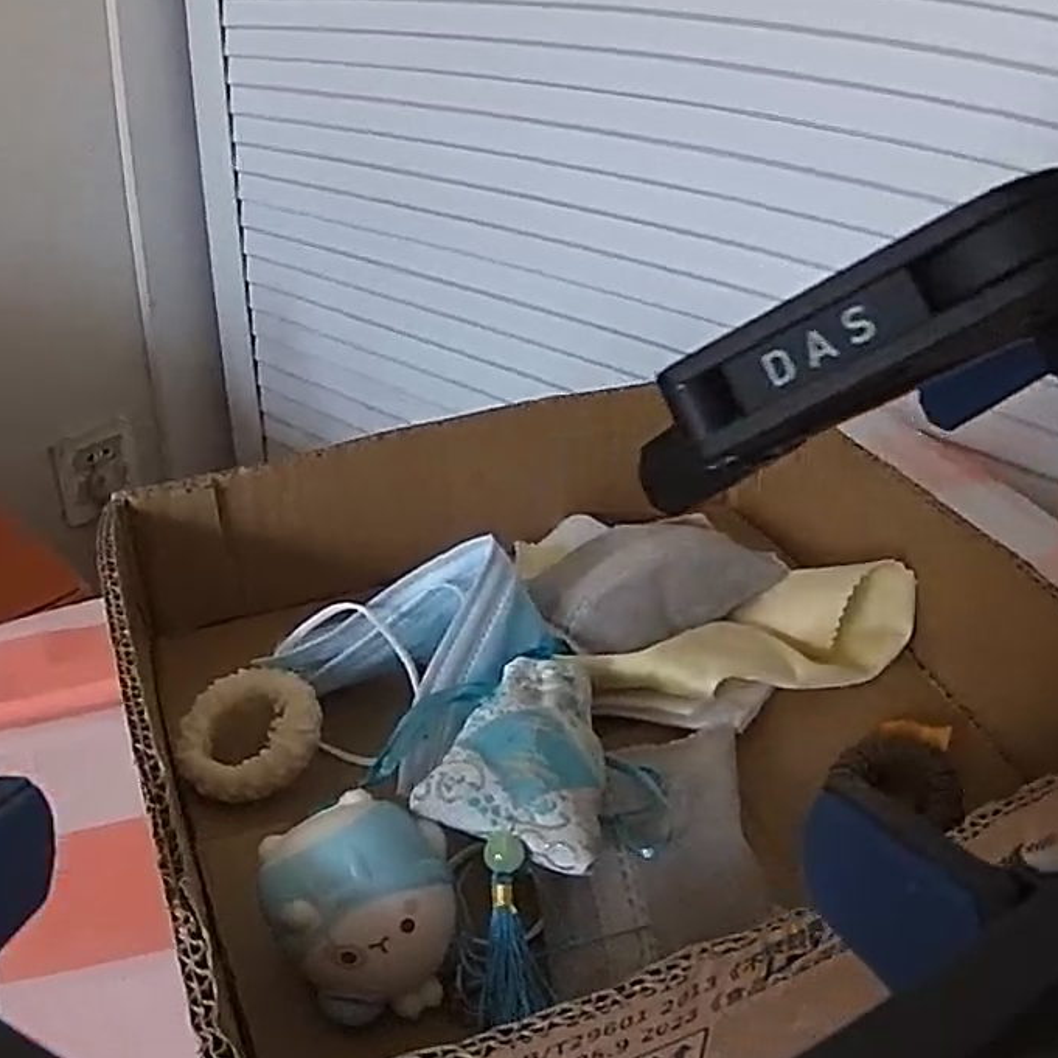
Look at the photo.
Toward the blue plush toy seen at column 358, row 917, the tasselled sachet seen at column 515, row 786 needs a camera-frame move of 3.7 cm left, 2.4 cm down and 2.7 cm back.
With respect to the tasselled sachet, the cream scrunchie is positioned to the left in the frame.
In this shot, the vertical image direction of the cream scrunchie with respect to the blue plush toy is up.
